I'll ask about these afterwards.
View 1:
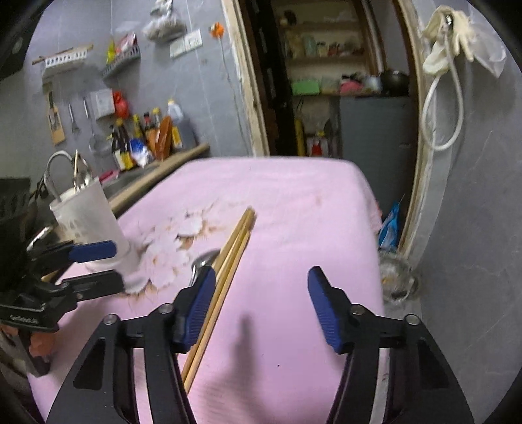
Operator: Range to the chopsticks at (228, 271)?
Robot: The photo places the chopsticks at (228, 271) at a depth of 20.0 cm.
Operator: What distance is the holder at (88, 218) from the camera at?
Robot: Along the camera's viewing axis, the holder at (88, 218) is 17.9 cm out.
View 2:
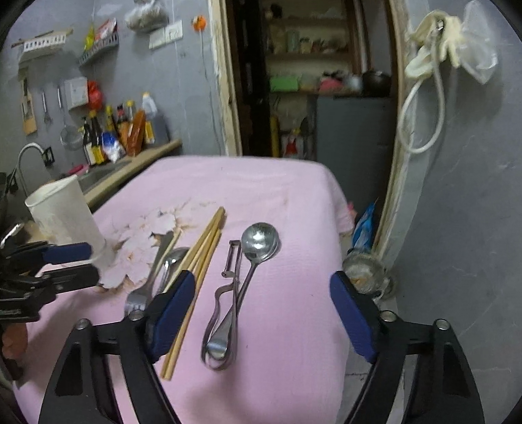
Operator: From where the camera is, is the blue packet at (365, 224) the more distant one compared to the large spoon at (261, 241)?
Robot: Yes.
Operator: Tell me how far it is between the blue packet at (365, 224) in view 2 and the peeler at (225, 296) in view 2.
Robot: The real-world distance between the blue packet at (365, 224) in view 2 and the peeler at (225, 296) in view 2 is approximately 107.1 cm.
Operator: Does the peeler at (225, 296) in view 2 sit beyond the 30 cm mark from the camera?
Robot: No.
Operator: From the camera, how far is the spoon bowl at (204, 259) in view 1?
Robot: The spoon bowl at (204, 259) in view 1 sits 22.8 cm from the camera.
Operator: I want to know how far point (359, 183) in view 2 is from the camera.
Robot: The camera sees point (359, 183) in view 2 at a depth of 116.6 cm.
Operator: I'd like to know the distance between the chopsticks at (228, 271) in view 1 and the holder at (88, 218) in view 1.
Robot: The Euclidean distance from the chopsticks at (228, 271) in view 1 to the holder at (88, 218) in view 1 measures 18.6 cm.
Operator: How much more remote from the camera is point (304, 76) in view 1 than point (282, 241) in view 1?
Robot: With point (282, 241) in view 1 set to zero depth, point (304, 76) in view 1 sits at 134.7 cm.
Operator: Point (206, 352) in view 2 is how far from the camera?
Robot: The camera sees point (206, 352) in view 2 at a depth of 13.9 cm.
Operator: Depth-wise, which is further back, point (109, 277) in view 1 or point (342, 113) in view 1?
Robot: Of point (109, 277) in view 1 and point (342, 113) in view 1, the more distant from the viewpoint is point (342, 113) in view 1.
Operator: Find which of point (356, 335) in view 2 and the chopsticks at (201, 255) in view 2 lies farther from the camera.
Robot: Of point (356, 335) in view 2 and the chopsticks at (201, 255) in view 2, the one with the larger depth is the chopsticks at (201, 255) in view 2.
